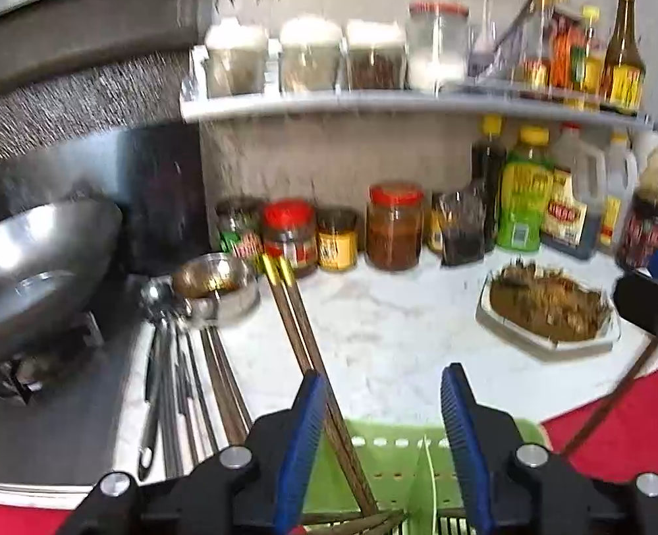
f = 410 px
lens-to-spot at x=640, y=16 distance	56 centimetres
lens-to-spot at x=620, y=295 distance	12 centimetres
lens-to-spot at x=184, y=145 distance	57 centimetres
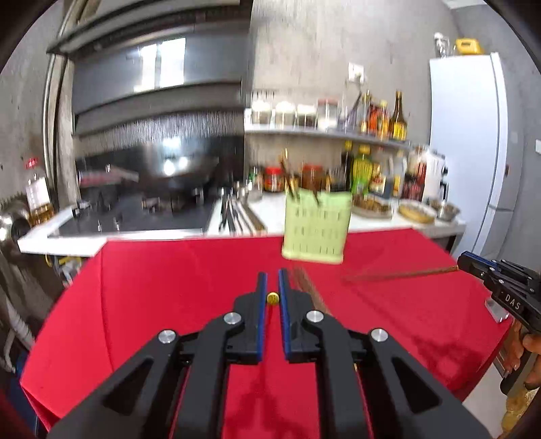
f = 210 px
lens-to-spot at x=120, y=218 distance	55 centimetres
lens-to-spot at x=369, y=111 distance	76 centimetres
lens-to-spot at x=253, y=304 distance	9 centimetres
